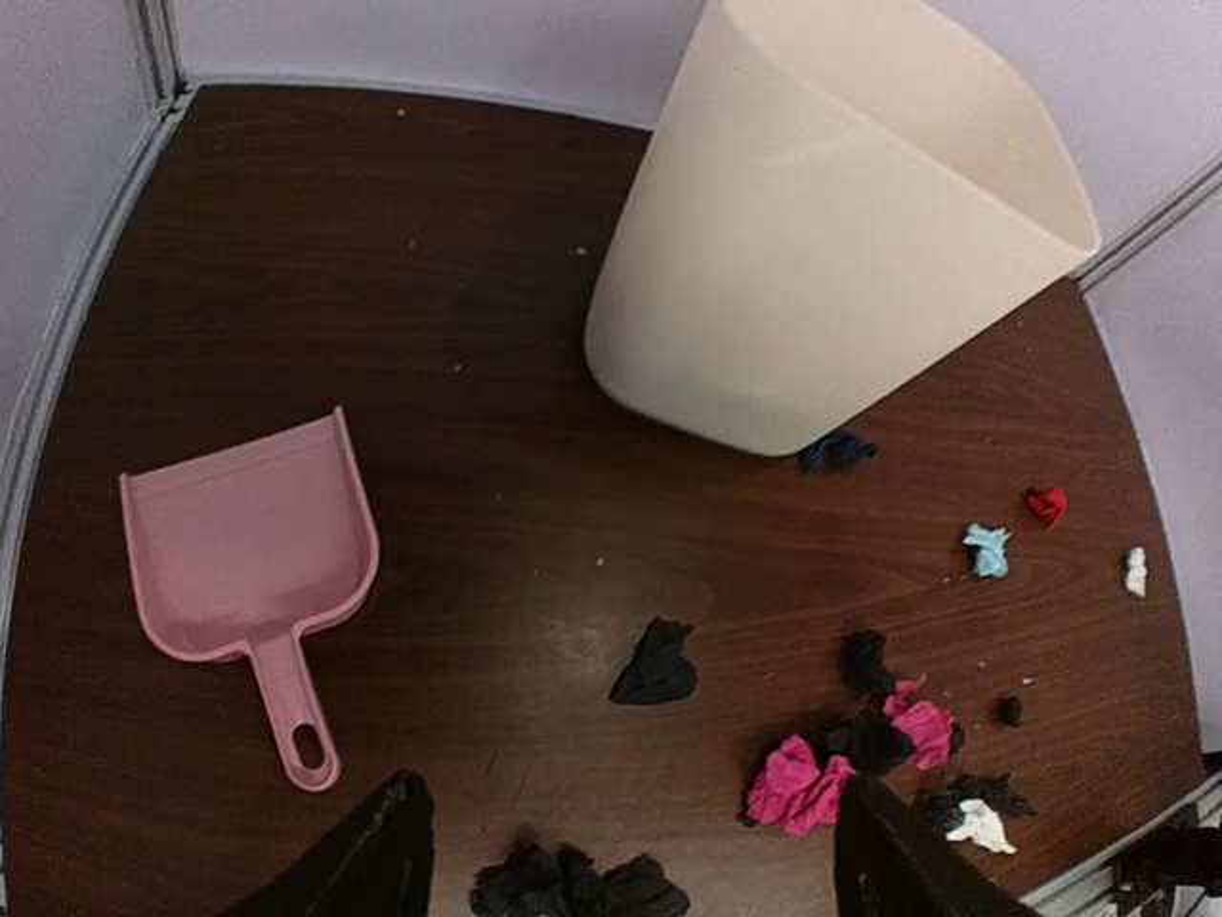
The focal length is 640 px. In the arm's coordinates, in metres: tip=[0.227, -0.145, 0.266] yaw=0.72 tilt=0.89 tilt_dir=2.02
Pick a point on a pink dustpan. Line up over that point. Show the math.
Pink dustpan: at (252, 539)
Spot straight below the gripper: (482, 762)
Gap right in the picture: about -0.142 m
Gap up in the picture: about 0.107 m
Picture right, in the arm's axes = (cos(yaw), sin(yaw)) = (cos(0.72), sin(0.72)) = (0.752, 0.659)
Picture up, in the arm's axes = (-sin(yaw), cos(yaw)) = (-0.659, 0.752)
Move = gap right * picture right + gap up * picture up = -0.142 * (0.752, 0.659) + 0.107 * (-0.659, 0.752) = (-0.177, -0.013) m
Goal = tip + move = (0.227, -0.145) + (-0.177, -0.013) = (0.050, -0.158) m
Distance to move = sqrt((-0.177)^2 + (-0.013)^2) = 0.177 m
Lined up before the move (within 0.02 m)? 0.177 >= 0.02, so no
